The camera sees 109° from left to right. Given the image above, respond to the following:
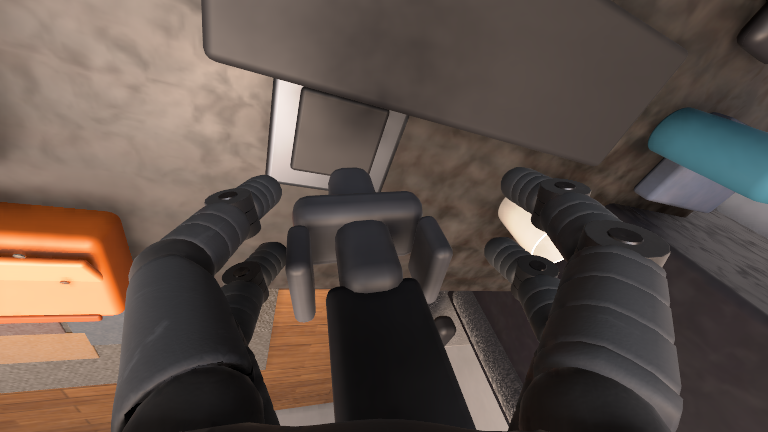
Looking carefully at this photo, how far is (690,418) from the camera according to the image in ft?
1.192

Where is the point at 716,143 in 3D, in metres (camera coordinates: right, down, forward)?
(0.400, -0.087, 0.333)

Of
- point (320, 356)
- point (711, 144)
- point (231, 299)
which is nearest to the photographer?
point (231, 299)

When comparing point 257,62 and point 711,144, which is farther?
point 711,144

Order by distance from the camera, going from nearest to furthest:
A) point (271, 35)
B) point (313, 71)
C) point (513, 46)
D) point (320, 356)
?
point (271, 35) < point (313, 71) < point (513, 46) < point (320, 356)

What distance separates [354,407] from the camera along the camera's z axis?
0.336ft

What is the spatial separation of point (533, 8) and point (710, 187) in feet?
1.591

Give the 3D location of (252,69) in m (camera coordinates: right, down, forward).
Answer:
(-0.107, -0.119, 0.224)

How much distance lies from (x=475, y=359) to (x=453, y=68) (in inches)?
66.17

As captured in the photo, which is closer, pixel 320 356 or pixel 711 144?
pixel 711 144

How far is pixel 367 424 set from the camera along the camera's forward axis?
36 mm

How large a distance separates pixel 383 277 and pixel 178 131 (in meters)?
0.252

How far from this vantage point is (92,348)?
1.510 metres

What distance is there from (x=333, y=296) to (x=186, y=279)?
83mm

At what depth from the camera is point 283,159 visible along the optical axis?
0.296 m

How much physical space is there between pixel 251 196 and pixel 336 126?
0.194 metres

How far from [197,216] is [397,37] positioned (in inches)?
8.63

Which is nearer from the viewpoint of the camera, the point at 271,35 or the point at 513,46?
the point at 271,35

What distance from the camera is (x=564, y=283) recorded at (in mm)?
63

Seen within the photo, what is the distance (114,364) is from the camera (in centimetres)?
165.6

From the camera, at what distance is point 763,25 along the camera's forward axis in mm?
302

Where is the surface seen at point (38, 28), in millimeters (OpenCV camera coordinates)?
(-247, -134, 197)

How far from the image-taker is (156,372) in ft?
0.138
